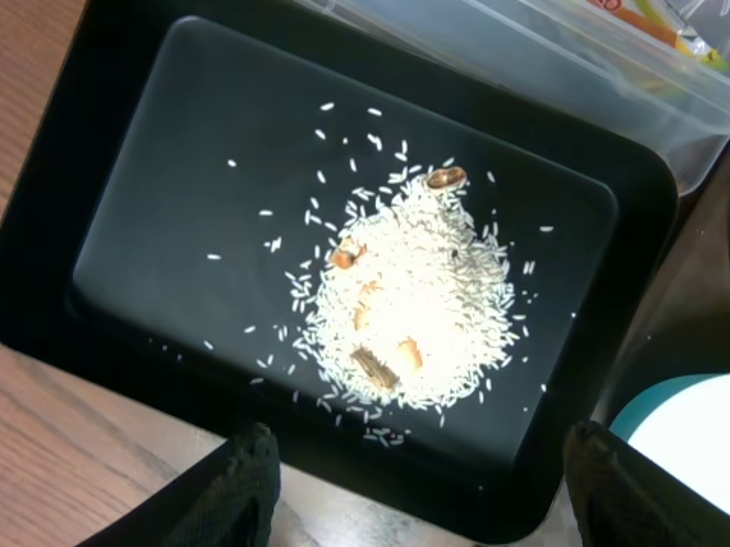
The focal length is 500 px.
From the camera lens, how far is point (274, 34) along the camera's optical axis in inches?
9.63

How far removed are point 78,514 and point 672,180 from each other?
0.338 m

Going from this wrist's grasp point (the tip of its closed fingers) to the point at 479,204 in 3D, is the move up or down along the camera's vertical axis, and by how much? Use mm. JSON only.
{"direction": "up", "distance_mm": 69}

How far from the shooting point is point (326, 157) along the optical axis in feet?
0.832

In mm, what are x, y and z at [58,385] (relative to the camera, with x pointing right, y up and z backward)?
(-160, -59, -277)

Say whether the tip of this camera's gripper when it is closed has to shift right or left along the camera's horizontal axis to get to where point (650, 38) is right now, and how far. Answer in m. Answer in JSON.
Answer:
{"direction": "right", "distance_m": 0.076}

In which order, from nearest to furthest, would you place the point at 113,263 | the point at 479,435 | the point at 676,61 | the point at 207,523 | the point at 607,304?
the point at 207,523 → the point at 676,61 → the point at 607,304 → the point at 479,435 → the point at 113,263

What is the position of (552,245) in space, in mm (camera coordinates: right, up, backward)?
(95, 14, -241)

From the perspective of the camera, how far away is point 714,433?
0.641 feet

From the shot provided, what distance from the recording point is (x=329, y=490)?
262 mm

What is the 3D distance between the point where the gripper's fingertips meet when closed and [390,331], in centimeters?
15.2

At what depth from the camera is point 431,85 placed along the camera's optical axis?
0.226 m

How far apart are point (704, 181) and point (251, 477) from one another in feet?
0.823

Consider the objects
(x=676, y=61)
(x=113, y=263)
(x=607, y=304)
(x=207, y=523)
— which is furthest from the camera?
(x=113, y=263)

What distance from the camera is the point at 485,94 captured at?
21.4cm

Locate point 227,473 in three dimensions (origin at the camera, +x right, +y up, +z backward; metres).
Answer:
(-0.021, -0.030, -0.077)

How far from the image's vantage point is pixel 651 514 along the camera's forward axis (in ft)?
0.198

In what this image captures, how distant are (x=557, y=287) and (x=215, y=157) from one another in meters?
0.186

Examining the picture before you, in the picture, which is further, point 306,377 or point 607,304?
point 306,377

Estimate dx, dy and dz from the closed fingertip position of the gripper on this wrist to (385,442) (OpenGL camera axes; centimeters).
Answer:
(0.2, -5.3, -15.9)

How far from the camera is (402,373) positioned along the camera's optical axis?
0.248m

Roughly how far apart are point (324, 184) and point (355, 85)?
0.171 ft

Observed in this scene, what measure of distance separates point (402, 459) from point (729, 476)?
150mm

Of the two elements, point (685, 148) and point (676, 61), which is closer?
point (676, 61)

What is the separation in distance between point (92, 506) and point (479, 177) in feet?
0.879

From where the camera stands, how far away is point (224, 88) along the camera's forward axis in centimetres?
25.9

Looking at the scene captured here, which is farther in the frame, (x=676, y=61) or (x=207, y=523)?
(x=676, y=61)
